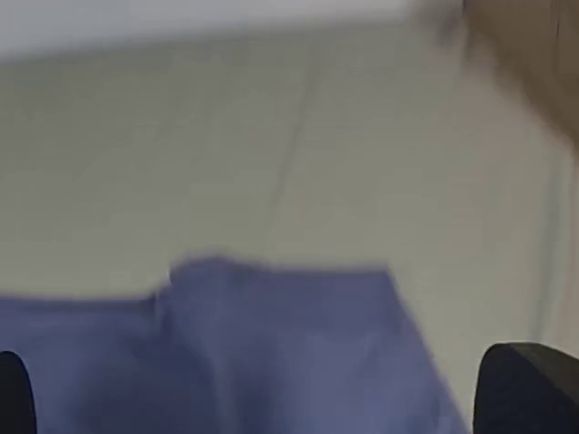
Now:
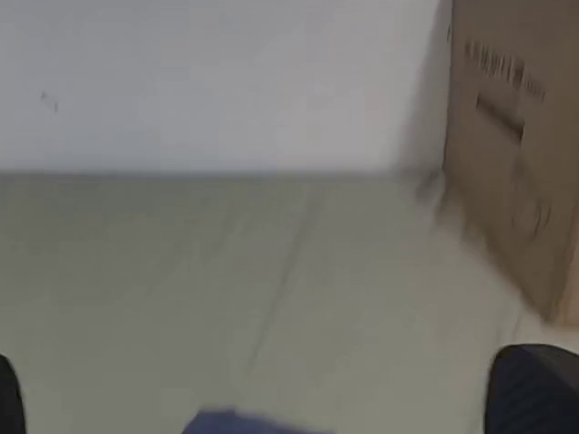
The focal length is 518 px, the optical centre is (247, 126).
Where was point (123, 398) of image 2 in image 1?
[107, 303]
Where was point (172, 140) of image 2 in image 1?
[158, 1]
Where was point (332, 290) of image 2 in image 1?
[351, 148]
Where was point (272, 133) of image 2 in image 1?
out of view
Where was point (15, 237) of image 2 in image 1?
out of view
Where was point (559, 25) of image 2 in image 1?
out of view
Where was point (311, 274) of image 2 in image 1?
[325, 132]
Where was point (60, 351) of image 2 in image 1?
[35, 252]
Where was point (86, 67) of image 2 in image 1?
out of view
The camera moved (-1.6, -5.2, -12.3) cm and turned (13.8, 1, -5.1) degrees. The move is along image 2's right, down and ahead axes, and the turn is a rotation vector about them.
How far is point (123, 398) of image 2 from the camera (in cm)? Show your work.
Same point in image 1: (107, 303)
Lens distortion: too large to triangulate
Depth by eye ~ 51.9 cm
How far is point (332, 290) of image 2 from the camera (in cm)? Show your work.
Same point in image 1: (351, 148)
Lens distortion: too large to triangulate
Depth by eye ~ 72.1 cm
